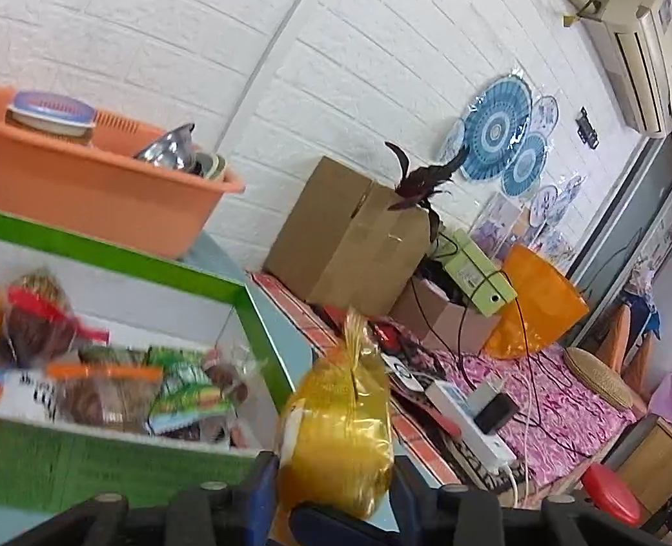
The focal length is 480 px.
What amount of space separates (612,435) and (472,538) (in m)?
1.643

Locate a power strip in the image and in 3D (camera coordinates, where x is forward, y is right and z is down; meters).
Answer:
(470,421), at (0.704, 0.211, 0.226)

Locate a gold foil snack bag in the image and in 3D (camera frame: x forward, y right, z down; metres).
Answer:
(339, 425), at (0.136, 0.001, 0.045)

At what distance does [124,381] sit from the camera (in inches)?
9.18

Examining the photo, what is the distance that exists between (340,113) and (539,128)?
0.712 metres

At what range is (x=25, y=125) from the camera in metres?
0.403

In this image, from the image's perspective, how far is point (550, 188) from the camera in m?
1.482

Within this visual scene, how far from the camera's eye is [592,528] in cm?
7.3

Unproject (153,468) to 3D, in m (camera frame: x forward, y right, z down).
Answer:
(0.200, -0.086, 0.089)

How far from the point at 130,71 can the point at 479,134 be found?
82.8cm

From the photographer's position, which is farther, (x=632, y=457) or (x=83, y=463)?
(x=632, y=457)

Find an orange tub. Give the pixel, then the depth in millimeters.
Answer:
(82, 183), 399 millimeters

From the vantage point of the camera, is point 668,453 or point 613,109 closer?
point 613,109

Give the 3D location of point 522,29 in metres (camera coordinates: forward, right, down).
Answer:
(0.998, 0.439, -0.607)

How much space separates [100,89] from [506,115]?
950mm

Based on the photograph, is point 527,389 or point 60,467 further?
point 527,389

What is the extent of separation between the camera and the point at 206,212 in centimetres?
52.1

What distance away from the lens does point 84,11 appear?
504mm

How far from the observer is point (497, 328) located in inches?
47.51

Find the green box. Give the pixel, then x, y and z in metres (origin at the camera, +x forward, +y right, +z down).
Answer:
[63, 466], at (0.180, -0.125, 0.083)

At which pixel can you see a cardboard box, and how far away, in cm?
(348, 233), 82.2 cm

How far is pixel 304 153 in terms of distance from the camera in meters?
0.860
